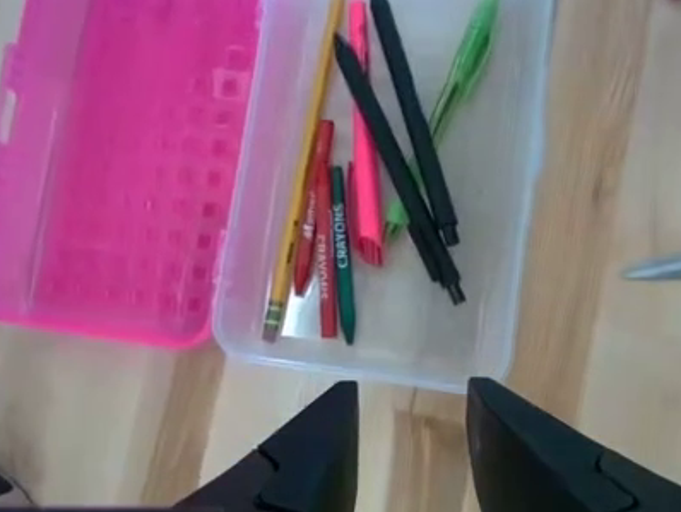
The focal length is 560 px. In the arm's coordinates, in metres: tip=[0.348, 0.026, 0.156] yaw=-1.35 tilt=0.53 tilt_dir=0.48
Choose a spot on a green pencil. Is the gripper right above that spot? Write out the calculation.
Green pencil: at (344, 269)
Going straight down, the gripper lands at: (437, 403)
Error right in the image ≈ -0.043 m
Error up in the image ≈ 0.064 m
Image right, in the arm's axes = (cos(yaw), sin(yaw)) = (cos(-1.35), sin(-1.35)) = (0.219, -0.976)
Image up, in the arm's axes = (-sin(yaw), cos(yaw)) = (0.976, 0.219)
Move = error right × image right + error up × image up = -0.043 × (0.219, -0.976) + 0.064 × (0.976, 0.219) = (0.053, 0.056) m
Target = tip + move = (0.348, 0.026) + (0.053, 0.056) = (0.401, 0.082) m
Length of the move = √(0.053² + 0.056²) = 0.077 m
Lined up (within 0.02 m)? 0.077 ≥ 0.02, so no
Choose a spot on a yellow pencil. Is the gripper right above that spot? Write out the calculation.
Yellow pencil: at (286, 254)
Going straight down, the gripper lands at: (437, 403)
Error right in the image ≈ -0.072 m
Error up in the image ≈ 0.072 m
Image right, in the arm's axes = (cos(yaw), sin(yaw)) = (cos(-1.35), sin(-1.35)) = (0.219, -0.976)
Image up, in the arm's axes = (-sin(yaw), cos(yaw)) = (0.976, 0.219)
Move = error right × image right + error up × image up = -0.072 × (0.219, -0.976) + 0.072 × (0.976, 0.219) = (0.055, 0.086) m
Target = tip + move = (0.348, 0.026) + (0.055, 0.086) = (0.403, 0.112) m
Length of the move = √(0.055² + 0.086²) = 0.102 m
Lined up (within 0.02 m)? 0.102 ≥ 0.02, so no
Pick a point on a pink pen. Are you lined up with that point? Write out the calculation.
Pink pen: at (367, 168)
Going straight down, the gripper lands at: (437, 403)
Error right in the image ≈ -0.030 m
Error up in the image ≈ 0.111 m
Image right, in the arm's axes = (cos(yaw), sin(yaw)) = (cos(-1.35), sin(-1.35)) = (0.219, -0.976)
Image up, in the arm's axes = (-sin(yaw), cos(yaw)) = (0.976, 0.219)
Move = error right × image right + error up × image up = -0.030 × (0.219, -0.976) + 0.111 × (0.976, 0.219) = (0.102, 0.054) m
Target = tip + move = (0.348, 0.026) + (0.102, 0.054) = (0.450, 0.080) m
Length of the move = √(0.102² + 0.054²) = 0.115 m
Lined up (within 0.02 m)? 0.115 ≥ 0.02, so no
